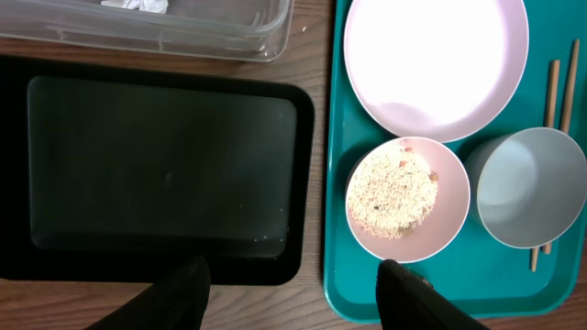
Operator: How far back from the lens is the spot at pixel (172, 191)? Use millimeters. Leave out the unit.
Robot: 294
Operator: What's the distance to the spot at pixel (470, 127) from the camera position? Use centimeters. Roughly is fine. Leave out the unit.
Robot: 30
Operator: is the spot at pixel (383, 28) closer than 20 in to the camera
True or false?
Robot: True
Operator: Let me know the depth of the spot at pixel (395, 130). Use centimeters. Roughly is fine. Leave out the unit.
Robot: 29
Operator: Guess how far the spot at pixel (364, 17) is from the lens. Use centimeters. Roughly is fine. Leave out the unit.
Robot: 28
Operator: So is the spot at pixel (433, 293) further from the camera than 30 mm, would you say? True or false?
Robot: True
